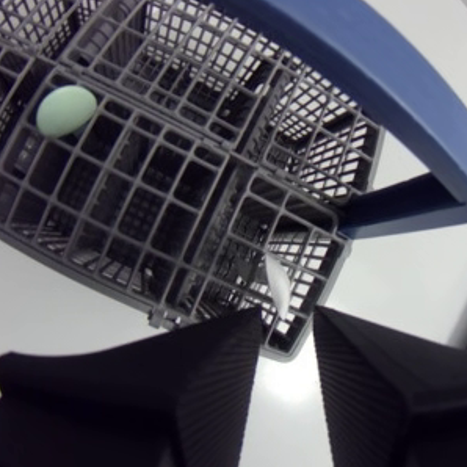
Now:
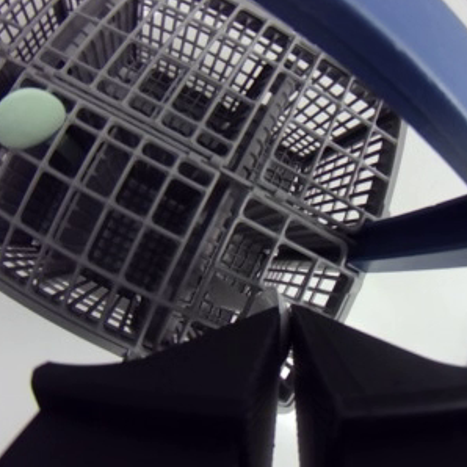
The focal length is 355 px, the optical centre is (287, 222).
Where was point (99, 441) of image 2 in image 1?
on the gripper
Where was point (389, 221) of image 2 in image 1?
[372, 195]
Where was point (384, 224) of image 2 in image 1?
[368, 198]
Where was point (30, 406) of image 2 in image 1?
hidden
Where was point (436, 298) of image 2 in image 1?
[421, 272]
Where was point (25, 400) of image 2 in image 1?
hidden
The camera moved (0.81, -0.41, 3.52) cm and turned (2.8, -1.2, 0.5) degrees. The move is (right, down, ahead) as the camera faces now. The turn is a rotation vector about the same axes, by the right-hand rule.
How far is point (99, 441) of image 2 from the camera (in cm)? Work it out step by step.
Same point in image 1: it moves with the camera, so can't triangulate
Estimated depth ≈ 3.7 cm
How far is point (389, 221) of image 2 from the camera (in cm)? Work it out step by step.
Same point in image 1: (372, 195)
Lens distortion: small
Without the rotation = (372, 195) rotated by (-2.8, 1.2, -0.5) degrees = (380, 212)
Disparity in x = 380 - 389 = -9 px, too small to triangulate
Estimated depth ≈ 11.7 cm
